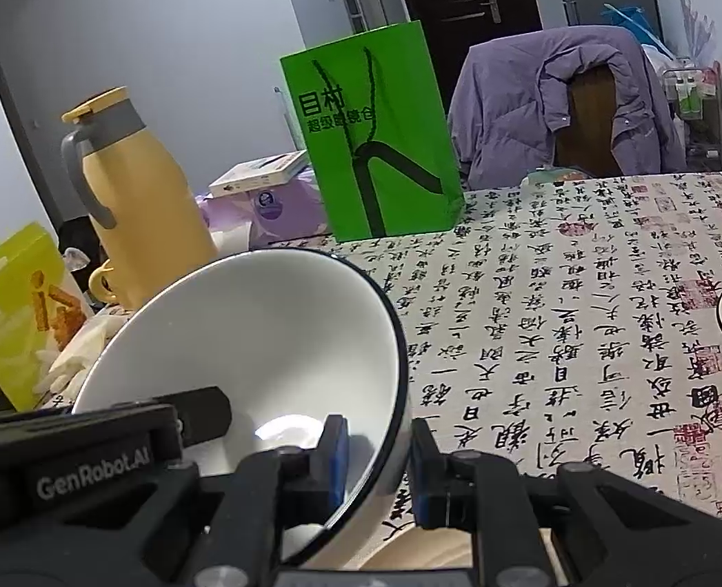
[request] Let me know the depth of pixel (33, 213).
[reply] About 2.450 metres.
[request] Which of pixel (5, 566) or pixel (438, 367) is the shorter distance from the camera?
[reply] Pixel (5, 566), it seems.
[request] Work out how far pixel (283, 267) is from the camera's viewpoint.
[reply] Depth: 0.156 metres.
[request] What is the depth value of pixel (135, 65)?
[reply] I'd estimate 2.994 metres.
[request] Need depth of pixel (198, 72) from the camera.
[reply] Approximately 2.905 metres.
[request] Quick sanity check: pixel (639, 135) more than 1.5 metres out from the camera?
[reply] No
